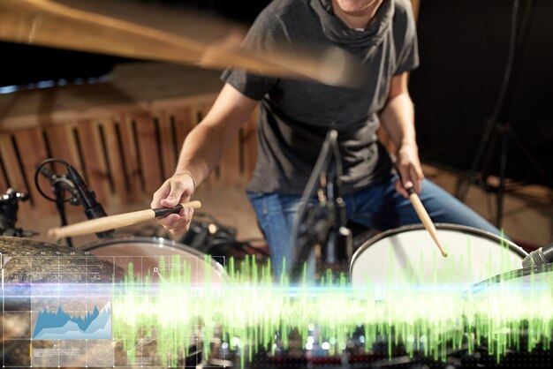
the microphone at pixel 87,199 real width: 0.04 m
nearer item, the t-shirt sleeve at pixel 258,44 vs the wooden drumstick at pixel 117,220: The wooden drumstick
longest extent of the microphone at pixel 87,199: 0.19 m
depth of the microphone at pixel 87,199: 2.03 m
straight-line distance the wooden drumstick at pixel 117,220 to the t-shirt sleeve at pixel 258,44: 0.67 m
